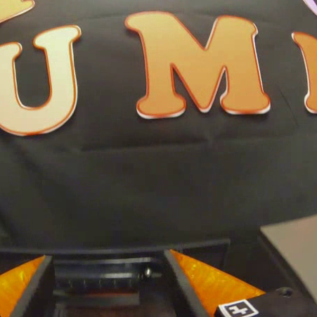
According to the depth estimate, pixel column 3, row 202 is 537 millimeters from the camera.
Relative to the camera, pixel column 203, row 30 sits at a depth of 502 millimeters.
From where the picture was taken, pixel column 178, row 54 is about 503 millimeters away.
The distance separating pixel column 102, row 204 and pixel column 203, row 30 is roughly 574 millimeters.
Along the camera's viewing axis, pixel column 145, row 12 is 481 millimeters out.
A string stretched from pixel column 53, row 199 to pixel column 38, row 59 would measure 423 millimeters.
